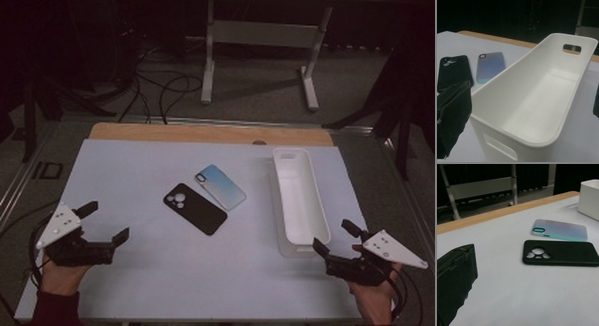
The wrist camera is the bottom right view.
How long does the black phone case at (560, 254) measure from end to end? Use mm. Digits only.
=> 161
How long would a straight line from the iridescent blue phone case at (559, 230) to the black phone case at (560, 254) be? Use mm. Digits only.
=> 95
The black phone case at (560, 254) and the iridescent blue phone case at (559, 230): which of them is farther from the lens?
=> iridescent blue phone case
